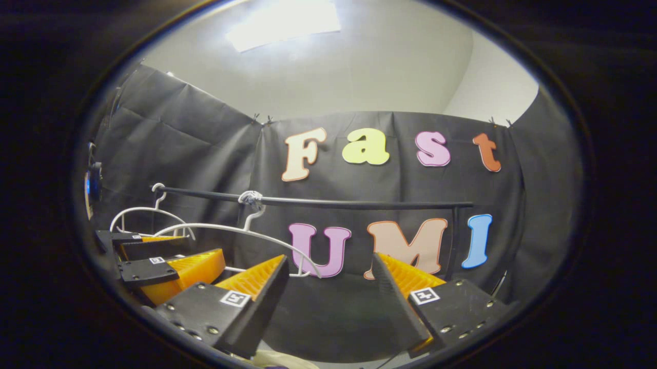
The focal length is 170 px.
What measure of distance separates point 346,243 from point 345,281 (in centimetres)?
20.0

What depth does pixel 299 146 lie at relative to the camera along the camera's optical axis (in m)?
0.940

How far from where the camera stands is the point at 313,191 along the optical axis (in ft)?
2.612

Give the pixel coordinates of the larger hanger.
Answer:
(226, 226)

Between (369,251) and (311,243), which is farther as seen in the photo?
(311,243)

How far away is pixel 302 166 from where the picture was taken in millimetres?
875

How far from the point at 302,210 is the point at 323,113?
3.575ft

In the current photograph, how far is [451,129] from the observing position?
2.402ft

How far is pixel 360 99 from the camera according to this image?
1465 mm

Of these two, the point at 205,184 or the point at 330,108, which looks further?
the point at 330,108

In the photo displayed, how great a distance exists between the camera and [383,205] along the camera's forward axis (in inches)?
12.19

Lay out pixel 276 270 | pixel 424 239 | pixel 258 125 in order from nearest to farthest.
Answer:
pixel 276 270 → pixel 424 239 → pixel 258 125

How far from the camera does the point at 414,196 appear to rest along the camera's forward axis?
65.8cm

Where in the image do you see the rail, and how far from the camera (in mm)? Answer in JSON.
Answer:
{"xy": [359, 204], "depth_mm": 313}

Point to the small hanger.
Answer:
(156,209)

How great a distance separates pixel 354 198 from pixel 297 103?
4.202 feet

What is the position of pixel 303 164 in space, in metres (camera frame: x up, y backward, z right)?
(0.148, -0.878, -0.142)

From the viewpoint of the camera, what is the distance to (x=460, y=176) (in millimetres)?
628

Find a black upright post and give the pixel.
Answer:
(455, 236)

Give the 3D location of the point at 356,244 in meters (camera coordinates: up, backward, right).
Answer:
(-0.265, -0.645, 0.115)

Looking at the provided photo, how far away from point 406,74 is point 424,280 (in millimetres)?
2031
